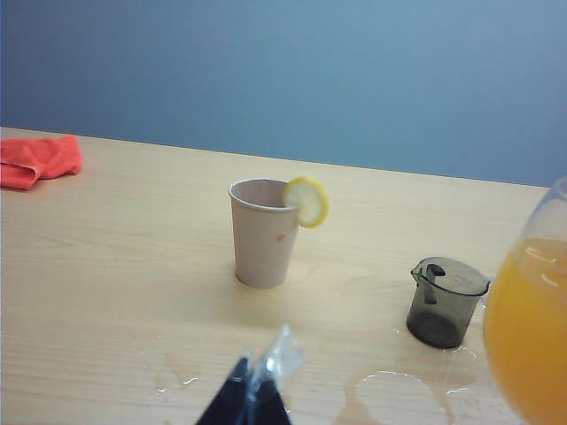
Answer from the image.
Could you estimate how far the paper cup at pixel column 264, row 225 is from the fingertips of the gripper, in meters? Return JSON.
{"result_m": 0.270}
